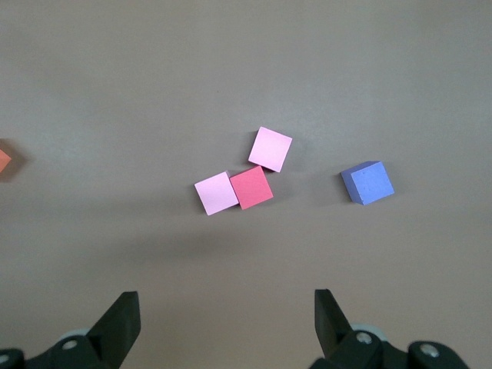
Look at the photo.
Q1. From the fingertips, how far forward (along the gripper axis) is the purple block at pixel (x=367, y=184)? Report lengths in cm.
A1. 35.3 centimetres

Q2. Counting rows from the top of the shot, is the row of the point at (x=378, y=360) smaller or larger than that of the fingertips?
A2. larger

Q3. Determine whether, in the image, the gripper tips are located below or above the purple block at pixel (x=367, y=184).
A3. below

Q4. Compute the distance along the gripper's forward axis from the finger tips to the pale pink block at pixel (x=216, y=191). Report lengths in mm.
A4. 355 millimetres

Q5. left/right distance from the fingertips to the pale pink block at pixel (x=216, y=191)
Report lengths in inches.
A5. left: 1.6 inches

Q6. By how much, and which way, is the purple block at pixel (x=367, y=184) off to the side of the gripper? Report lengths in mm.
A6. right: 222 millimetres

